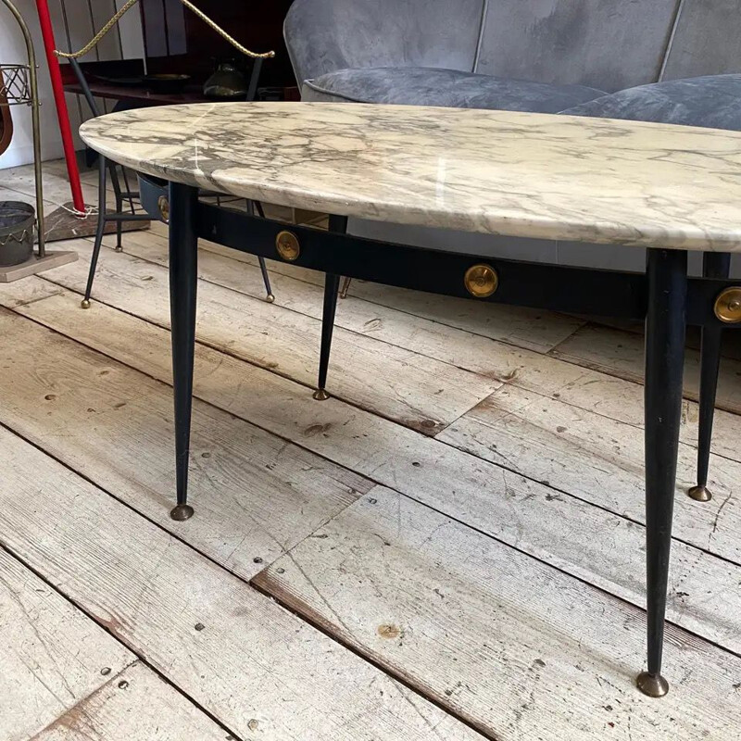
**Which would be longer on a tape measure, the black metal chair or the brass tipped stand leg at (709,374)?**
black metal chair

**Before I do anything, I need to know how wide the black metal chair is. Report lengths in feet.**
1.2

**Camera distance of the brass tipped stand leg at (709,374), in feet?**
5.7

